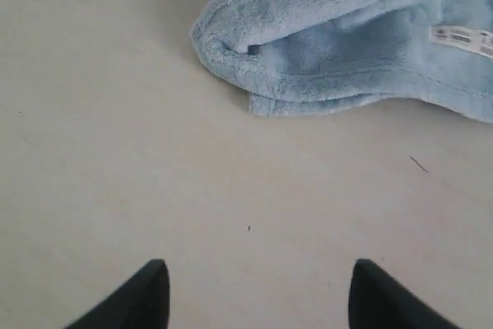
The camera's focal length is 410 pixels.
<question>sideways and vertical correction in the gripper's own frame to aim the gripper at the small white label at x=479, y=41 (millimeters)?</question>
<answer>right 184 mm / up 61 mm</answer>
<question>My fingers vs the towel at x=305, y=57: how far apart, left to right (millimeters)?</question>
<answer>right 42 mm</answer>
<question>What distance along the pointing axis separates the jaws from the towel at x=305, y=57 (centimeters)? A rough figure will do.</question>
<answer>around 27 cm</answer>
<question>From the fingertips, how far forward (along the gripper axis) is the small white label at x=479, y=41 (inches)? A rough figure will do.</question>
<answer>around 10 in</answer>
